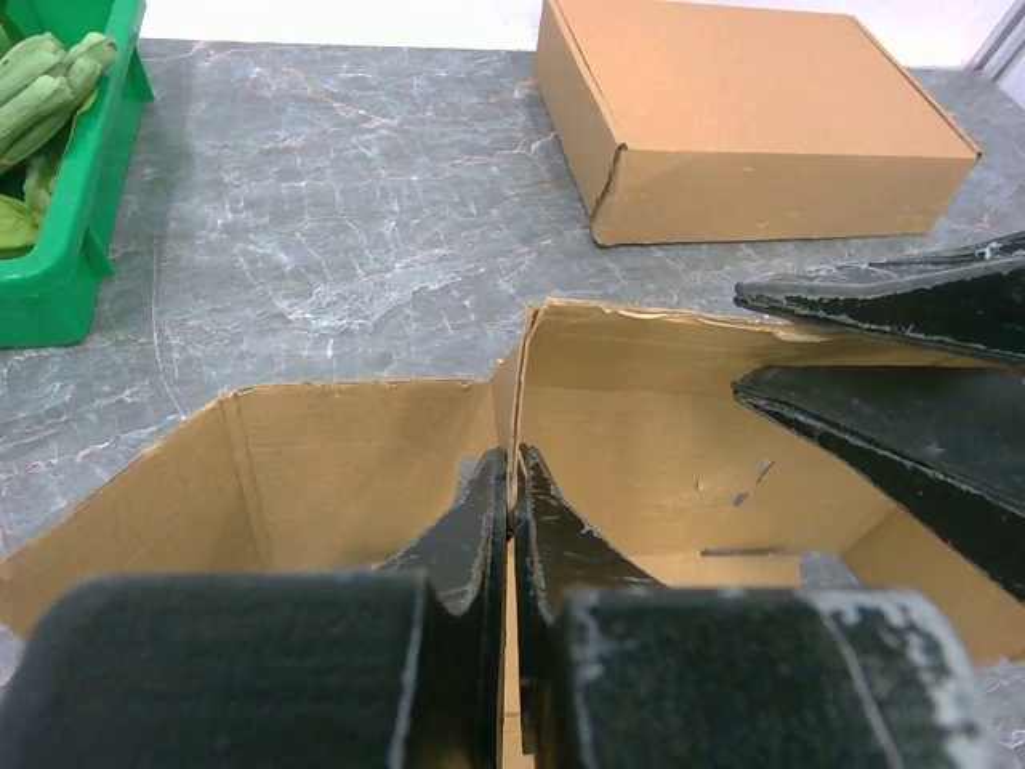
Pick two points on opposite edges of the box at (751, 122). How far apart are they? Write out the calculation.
Actual span ≈ 27.6 cm
Edges: (553, 122), (953, 122)
Span in the image = 953 − 553 = 400 px
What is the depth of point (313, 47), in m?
0.468
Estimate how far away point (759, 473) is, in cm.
20.8
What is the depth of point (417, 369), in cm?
32.0
